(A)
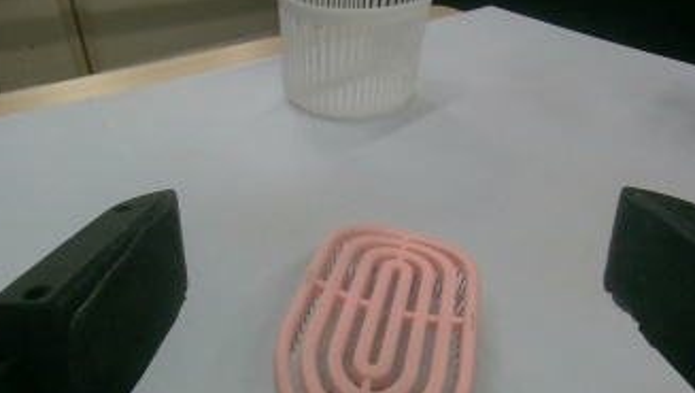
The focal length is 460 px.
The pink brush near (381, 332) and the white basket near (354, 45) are 0.225 meters apart.
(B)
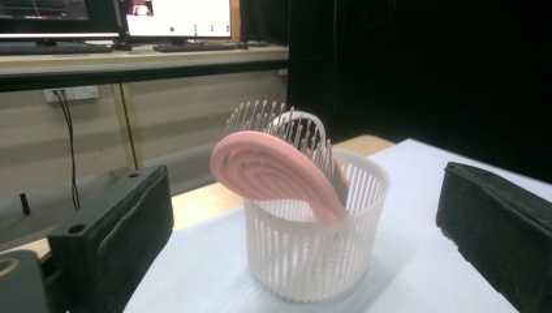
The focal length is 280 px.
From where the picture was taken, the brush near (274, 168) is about 0.144 meters away.
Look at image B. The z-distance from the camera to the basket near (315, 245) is 0.203 meters.
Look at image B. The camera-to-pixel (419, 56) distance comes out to 1.056 meters.
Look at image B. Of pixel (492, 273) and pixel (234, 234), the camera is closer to pixel (492, 273).
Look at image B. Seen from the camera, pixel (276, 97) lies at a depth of 1.764 meters.
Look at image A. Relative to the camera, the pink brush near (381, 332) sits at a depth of 0.190 meters.
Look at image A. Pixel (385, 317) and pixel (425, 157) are 0.179 meters apart.
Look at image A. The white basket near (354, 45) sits 0.339 meters from the camera.
